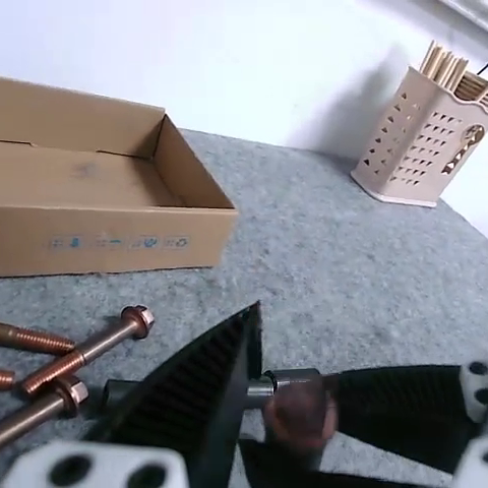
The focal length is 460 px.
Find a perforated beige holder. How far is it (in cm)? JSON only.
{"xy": [427, 137], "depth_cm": 58.6}
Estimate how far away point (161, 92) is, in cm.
48.3
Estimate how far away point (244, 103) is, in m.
0.546
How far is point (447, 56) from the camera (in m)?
0.590
